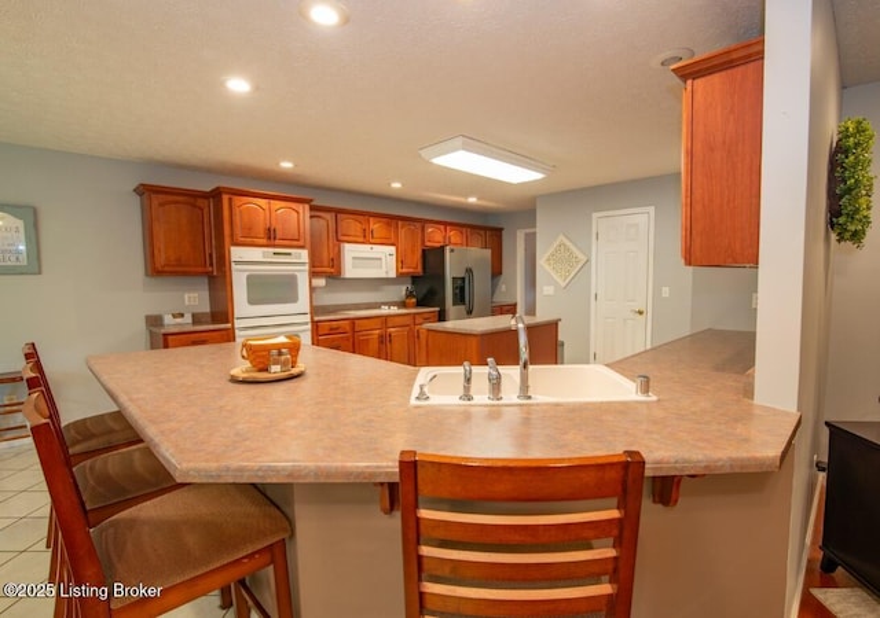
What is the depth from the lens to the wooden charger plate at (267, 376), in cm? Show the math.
Edges: (229, 375), (304, 372)
True span across the line of sight ~ 30.5 cm
Apparent span = sqrt((304 - 229)**2 + (375 - 372)**2) = 75 px
Focal length ~ 420 px
Depth = focal length * true span / apparent span = 420 * 30.5 / 75 = 170.8 cm
